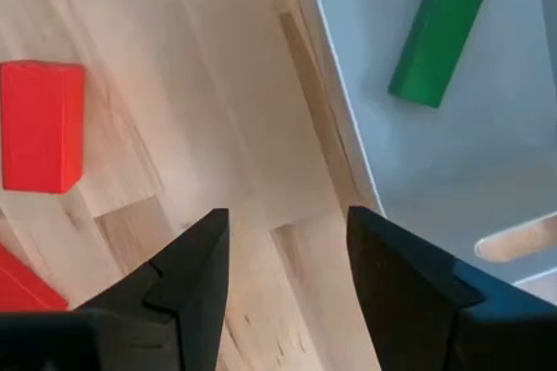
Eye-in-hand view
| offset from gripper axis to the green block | Right by 8cm and up by 4cm |
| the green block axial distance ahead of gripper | 12cm |
